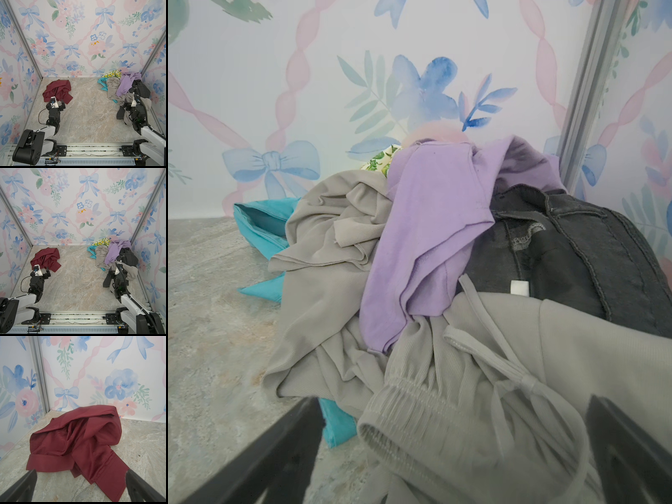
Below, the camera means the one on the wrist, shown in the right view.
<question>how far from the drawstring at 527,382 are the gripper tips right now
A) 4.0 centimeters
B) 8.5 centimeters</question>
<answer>B</answer>
